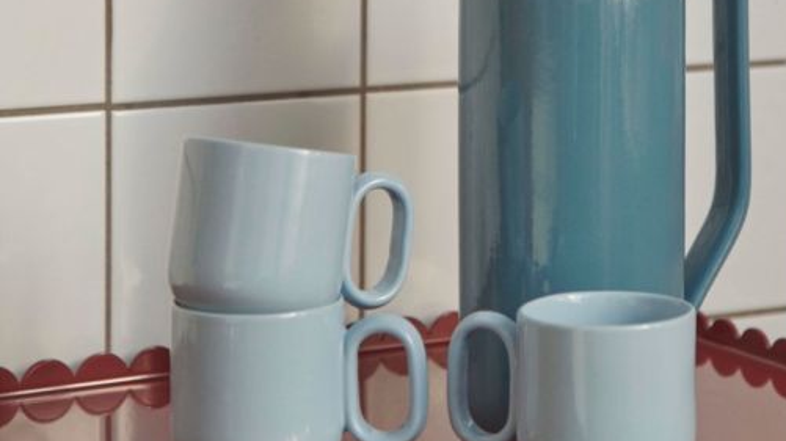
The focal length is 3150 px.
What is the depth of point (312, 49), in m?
1.662
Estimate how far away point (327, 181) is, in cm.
136.0
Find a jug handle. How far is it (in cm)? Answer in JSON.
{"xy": [725, 72], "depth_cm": 154.2}
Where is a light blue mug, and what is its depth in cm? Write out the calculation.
Position in the image: (280, 394)
Edges: (174, 407), (425, 374)
Size in pixels = √((425 - 174)² + (407 - 374)²) = 253 px
Real size ≈ 10.9 cm
Distance = focal length · real size / size in pixels = 3150 · 10.9 / 253 = 135.7 cm
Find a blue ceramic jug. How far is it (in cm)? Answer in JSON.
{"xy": [587, 65], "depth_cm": 142.2}
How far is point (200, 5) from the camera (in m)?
1.630
